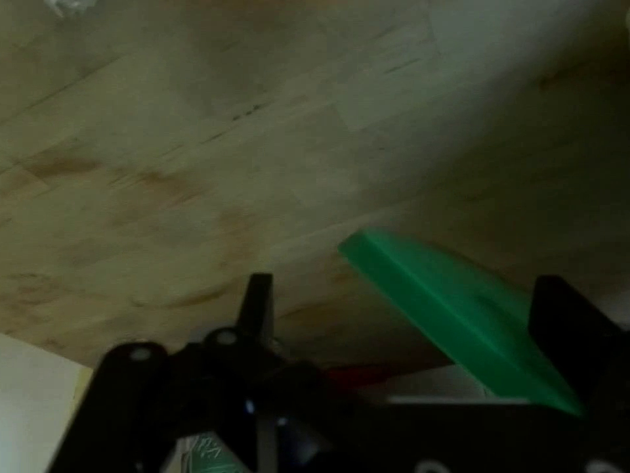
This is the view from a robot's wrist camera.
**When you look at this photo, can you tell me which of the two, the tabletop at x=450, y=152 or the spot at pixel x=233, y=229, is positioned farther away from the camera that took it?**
the spot at pixel x=233, y=229

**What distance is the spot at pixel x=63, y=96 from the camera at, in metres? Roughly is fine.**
0.23 metres

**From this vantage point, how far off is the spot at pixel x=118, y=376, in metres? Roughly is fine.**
0.10 metres

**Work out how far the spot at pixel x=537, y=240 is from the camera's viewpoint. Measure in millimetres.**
350 millimetres

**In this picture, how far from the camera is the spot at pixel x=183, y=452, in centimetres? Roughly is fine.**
41 centimetres

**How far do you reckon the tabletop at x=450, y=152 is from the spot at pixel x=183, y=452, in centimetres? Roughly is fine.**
33 centimetres

